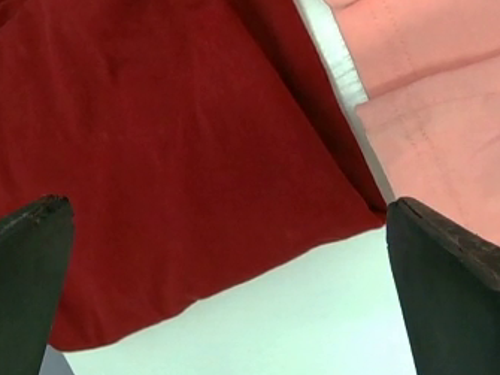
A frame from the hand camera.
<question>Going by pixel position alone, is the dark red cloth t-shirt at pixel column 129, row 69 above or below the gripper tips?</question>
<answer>above</answer>
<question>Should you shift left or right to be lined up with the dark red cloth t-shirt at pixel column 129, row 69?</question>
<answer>left</answer>
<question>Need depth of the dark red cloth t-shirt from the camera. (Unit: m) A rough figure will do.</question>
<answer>0.30</answer>
